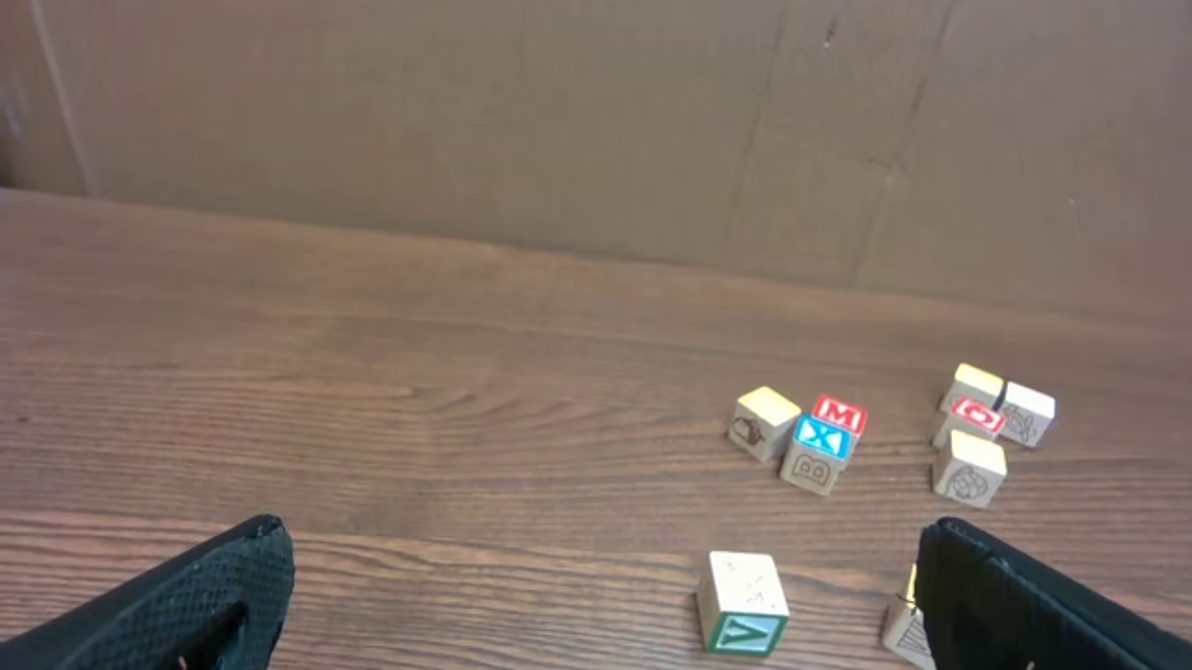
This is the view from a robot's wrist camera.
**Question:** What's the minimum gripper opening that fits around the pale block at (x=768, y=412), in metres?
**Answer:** 0.034

